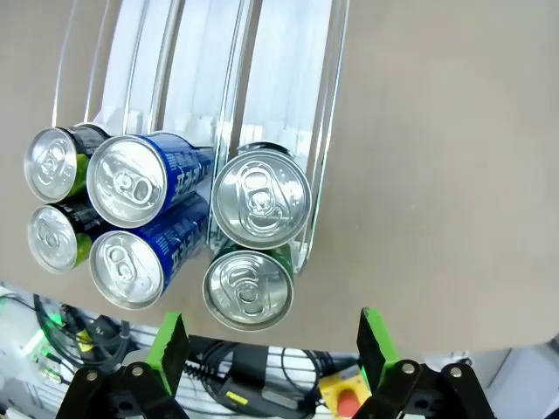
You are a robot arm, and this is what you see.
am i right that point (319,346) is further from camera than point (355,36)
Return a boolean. true
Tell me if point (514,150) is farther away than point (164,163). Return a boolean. true
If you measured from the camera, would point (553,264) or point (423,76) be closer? point (423,76)
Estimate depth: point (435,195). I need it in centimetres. 30.4 centimeters
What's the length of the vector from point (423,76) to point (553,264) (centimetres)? 32.2 centimeters
